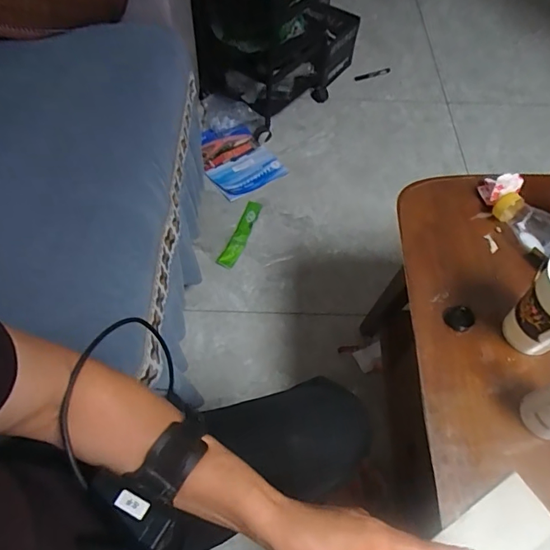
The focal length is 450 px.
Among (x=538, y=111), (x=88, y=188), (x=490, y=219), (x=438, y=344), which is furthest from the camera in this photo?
(x=538, y=111)

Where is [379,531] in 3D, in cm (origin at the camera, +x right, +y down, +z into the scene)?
(7.8, 19.2, 33.5)

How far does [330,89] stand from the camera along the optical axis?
1.546m

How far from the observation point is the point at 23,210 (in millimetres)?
740

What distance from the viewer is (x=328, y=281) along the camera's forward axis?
3.636ft

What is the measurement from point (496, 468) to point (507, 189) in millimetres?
375

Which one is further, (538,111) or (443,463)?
(538,111)

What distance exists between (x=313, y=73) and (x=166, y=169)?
83.2 cm

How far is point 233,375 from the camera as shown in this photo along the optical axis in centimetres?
97.8

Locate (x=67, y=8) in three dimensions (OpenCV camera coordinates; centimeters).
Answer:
(-41.2, -53.0, 87.5)

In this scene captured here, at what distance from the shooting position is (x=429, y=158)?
4.346 ft

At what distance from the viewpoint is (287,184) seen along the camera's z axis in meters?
1.277

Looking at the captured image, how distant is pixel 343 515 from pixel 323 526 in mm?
21

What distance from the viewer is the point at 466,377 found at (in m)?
0.534

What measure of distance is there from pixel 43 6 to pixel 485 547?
3.707ft

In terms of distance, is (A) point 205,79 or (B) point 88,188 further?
(A) point 205,79

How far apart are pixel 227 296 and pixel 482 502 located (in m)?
0.722

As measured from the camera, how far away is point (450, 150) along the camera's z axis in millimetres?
1336

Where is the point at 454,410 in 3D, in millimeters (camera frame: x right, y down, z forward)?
(203, 155, 511)

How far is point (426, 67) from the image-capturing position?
1604mm

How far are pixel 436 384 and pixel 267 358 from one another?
52.4 centimetres

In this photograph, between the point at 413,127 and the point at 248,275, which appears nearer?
the point at 248,275

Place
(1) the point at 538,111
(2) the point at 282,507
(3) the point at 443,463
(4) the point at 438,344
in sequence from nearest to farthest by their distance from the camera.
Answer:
(2) the point at 282,507, (3) the point at 443,463, (4) the point at 438,344, (1) the point at 538,111
